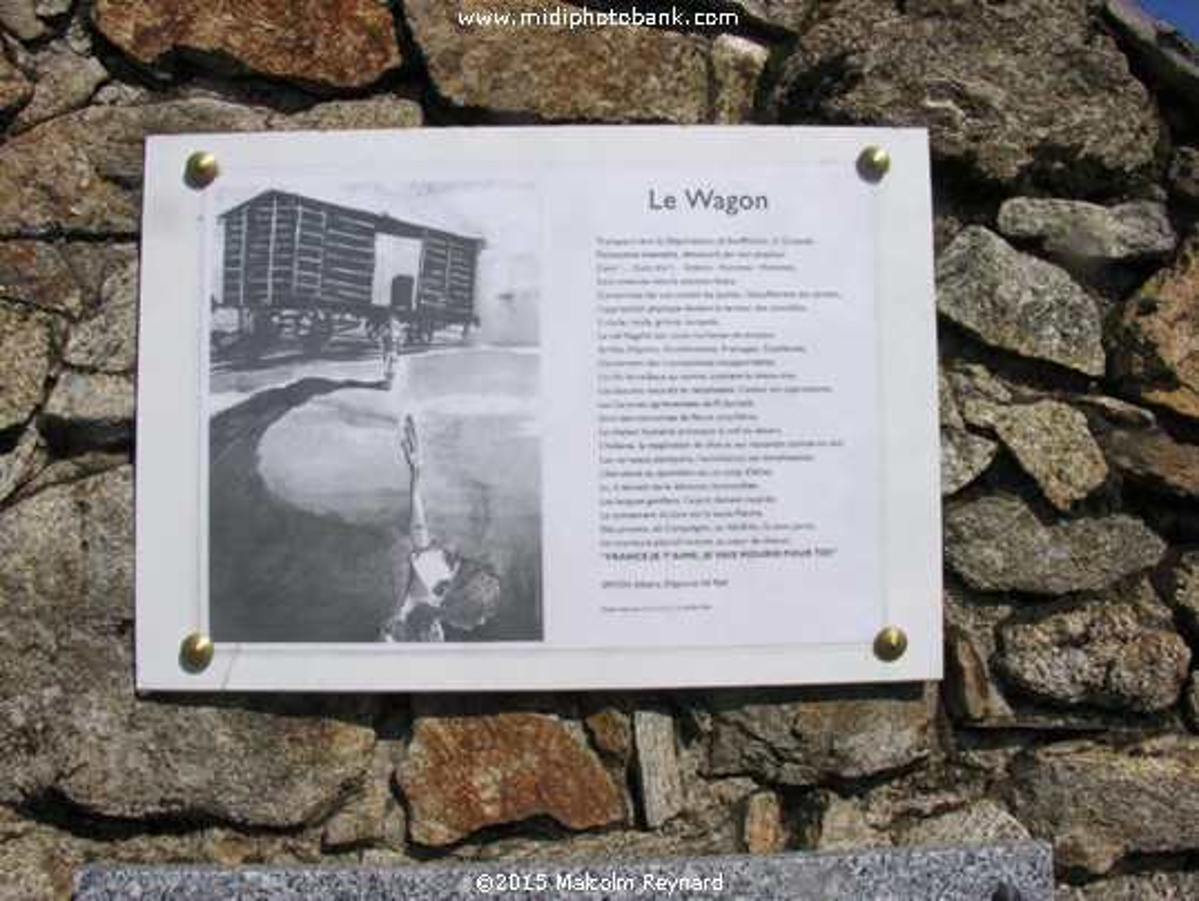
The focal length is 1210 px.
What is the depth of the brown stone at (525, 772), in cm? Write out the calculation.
Edges: (399, 788), (602, 762)
Real size ≈ 10.6 cm
Size in pixels = √((602 - 399)² + (788 - 762)²) = 205 px
Distance = focal length · real size / size in pixels = 1210 · 10.6 / 205 = 62.6 cm
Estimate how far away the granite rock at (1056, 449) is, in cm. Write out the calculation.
Edges: (1003, 406), (1079, 502)
Real size ≈ 6.6 cm
Size in pixels = √((1079 - 1003)² + (502 - 406)²) = 122 px
Distance = focal length · real size / size in pixels = 1210 · 6.6 / 122 = 65.5 cm
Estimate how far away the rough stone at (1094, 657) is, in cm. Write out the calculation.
Edges: (998, 642), (1189, 661)
Real size ≈ 10.3 cm
Size in pixels = √((1189 - 998)² + (661 - 642)²) = 192 px
Distance = focal length · real size / size in pixels = 1210 · 10.3 / 192 = 64.9 cm
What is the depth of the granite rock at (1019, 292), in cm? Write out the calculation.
Edges: (936, 260), (1103, 349)
Real size ≈ 10.3 cm
Size in pixels = √((1103 - 936)² + (349 - 260)²) = 189 px
Distance = focal length · real size / size in pixels = 1210 · 10.3 / 189 = 65.9 cm
